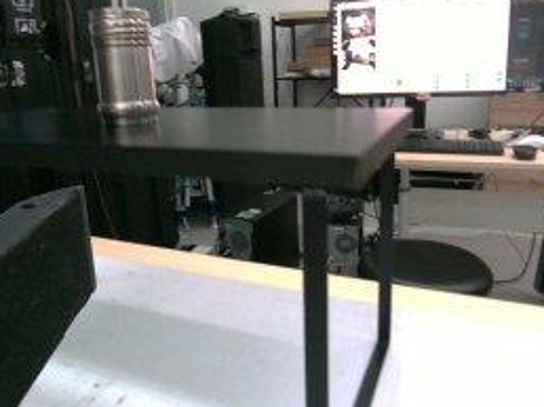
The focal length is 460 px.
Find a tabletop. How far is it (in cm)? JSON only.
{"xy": [247, 146], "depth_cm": 22.1}
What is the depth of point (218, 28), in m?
2.513
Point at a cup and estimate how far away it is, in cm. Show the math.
Pixel: (123, 66)
Edges: (96, 67), (153, 62)
Apparent span = √((153 − 96)² + (67 − 62)²) = 57 px
Real span ≈ 3.8 cm
Distance from the camera = focal length × real span / apparent span = 460 × 3.8 / 57 = 30.7 cm
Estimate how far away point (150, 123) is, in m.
0.323
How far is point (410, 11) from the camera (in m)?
1.589
